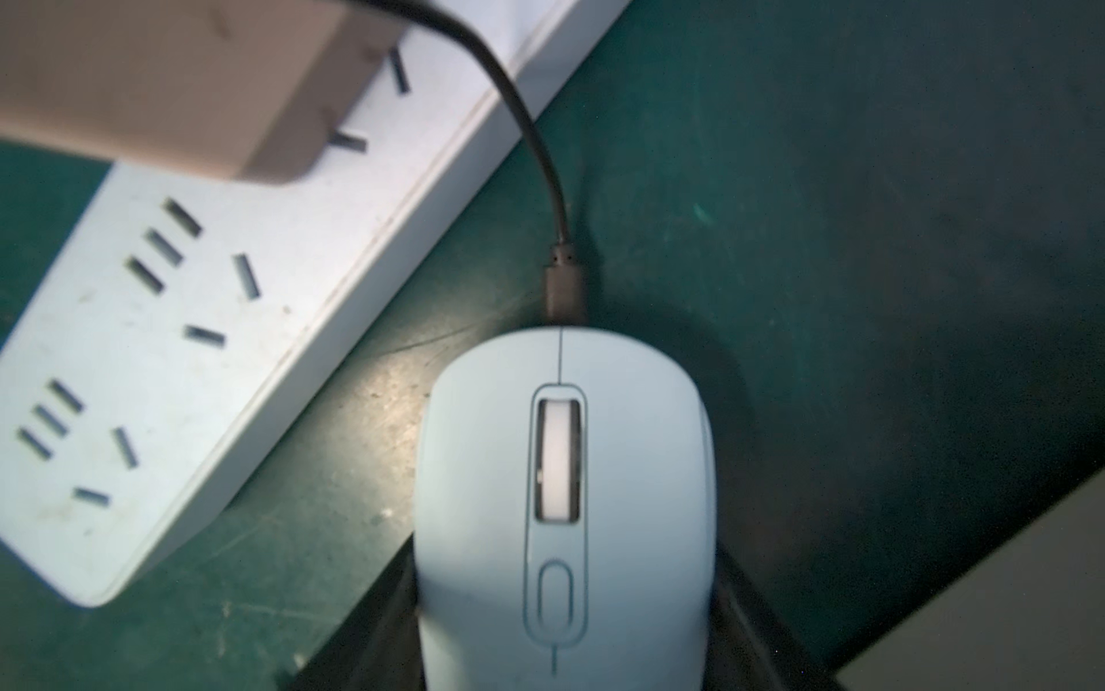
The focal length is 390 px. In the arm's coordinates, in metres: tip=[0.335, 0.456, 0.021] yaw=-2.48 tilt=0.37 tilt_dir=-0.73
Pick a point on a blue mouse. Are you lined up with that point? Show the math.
Blue mouse: pixel (562, 509)
Spot straight below the gripper: (554, 550)
Gap right in the image ≈ 0.002 m
Gap up in the image ≈ 0.022 m
Image right, in the arm's axes = (cos(yaw), sin(yaw)) = (cos(-2.48), sin(-2.48)) = (-0.789, -0.614)
Image up, in the arm's axes = (-sin(yaw), cos(yaw)) = (0.614, -0.789)
Move = gap right × image right + gap up × image up = 0.002 × (-0.789, -0.614) + 0.022 × (0.614, -0.789) = (0.012, -0.019) m
Goal = tip + move = (0.335, 0.456) + (0.012, -0.019) = (0.347, 0.437) m
Distance to move = √(0.012² + (-0.019)²) = 0.022 m
Lined up (within 0.02 m)? 0.022 ≥ 0.02, so no
